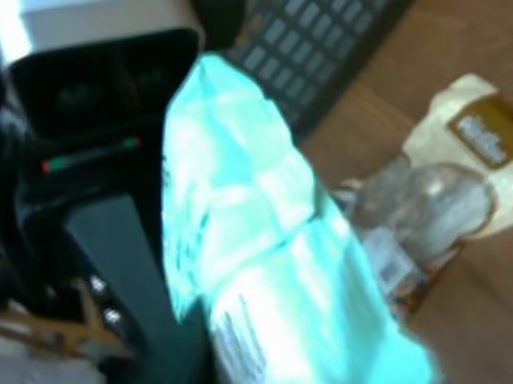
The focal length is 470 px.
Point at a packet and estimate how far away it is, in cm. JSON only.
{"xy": [487, 161], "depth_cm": 40.5}
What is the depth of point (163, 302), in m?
0.123
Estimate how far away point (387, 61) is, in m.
0.574
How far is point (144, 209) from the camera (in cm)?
14.0
